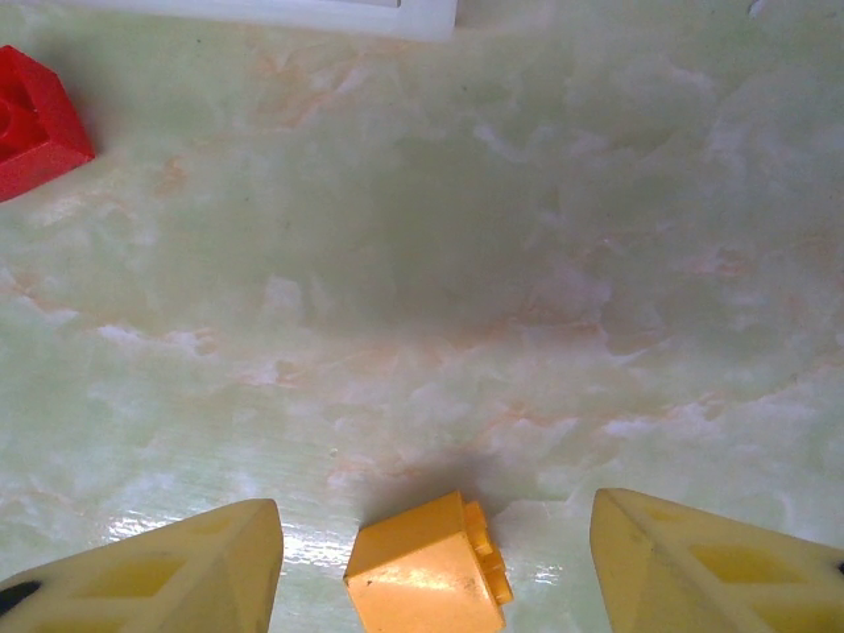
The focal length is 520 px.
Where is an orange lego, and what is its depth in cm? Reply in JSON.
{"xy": [426, 567], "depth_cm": 14.6}
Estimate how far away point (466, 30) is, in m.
0.172
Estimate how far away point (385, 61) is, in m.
0.173
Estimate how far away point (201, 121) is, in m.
0.174
